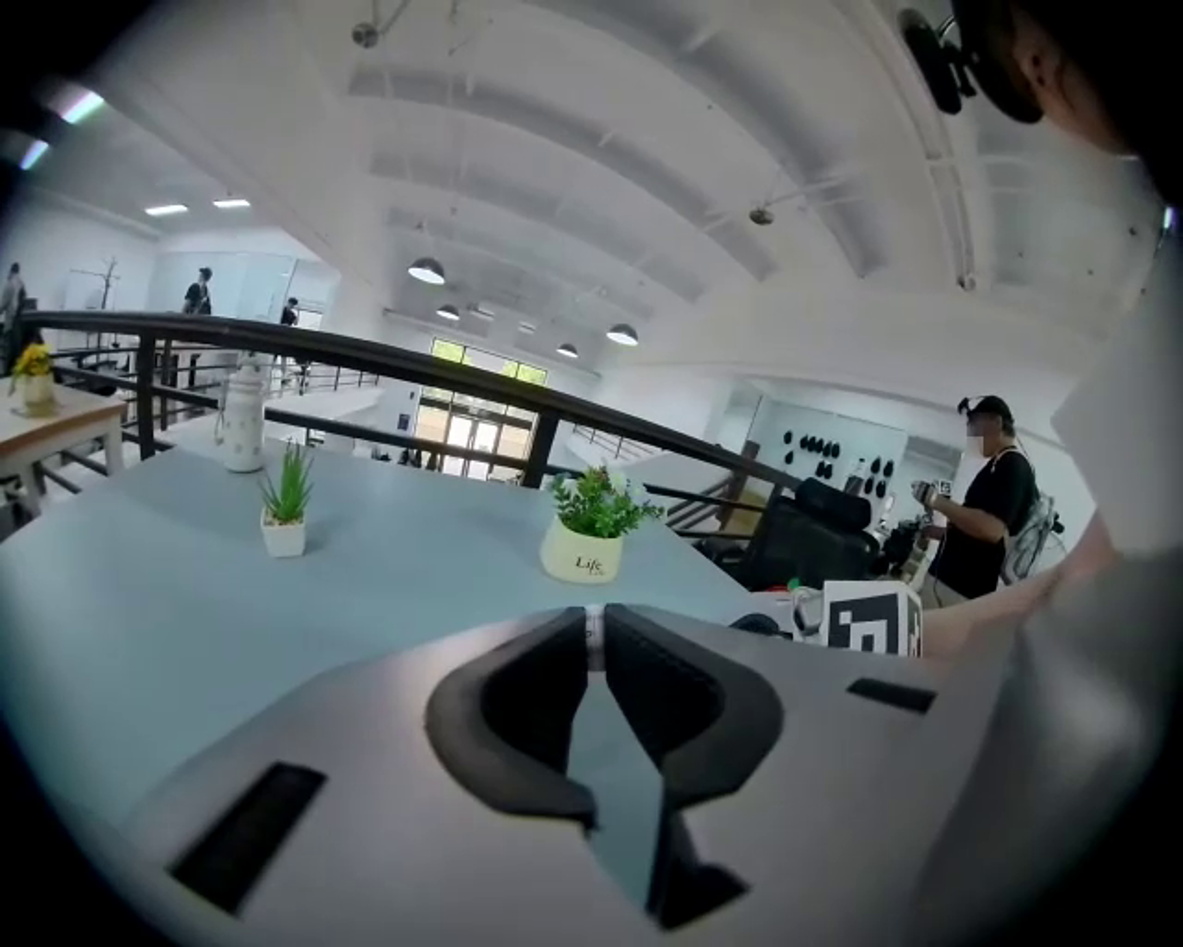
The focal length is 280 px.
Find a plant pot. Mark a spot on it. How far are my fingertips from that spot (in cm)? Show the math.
Where the fingertips would meet: pixel (613, 601), depth ≈ 11.0 cm
Plant pot: pixel (573, 557), depth ≈ 38.5 cm
Ahead = object depth - fingertip depth = 38.5 - 11.0 = 27.5 cm
Right of the fingertips ≈ -3.6 cm
Down from the fingertips ≈ 6.6 cm
Total distance = √(ahead² + right² + down²) = √(27.5² + (-3.6)² + 6.6²) = 28.5 cm
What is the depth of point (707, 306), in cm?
411.6
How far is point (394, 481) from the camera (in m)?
0.49
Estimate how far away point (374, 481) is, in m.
0.46
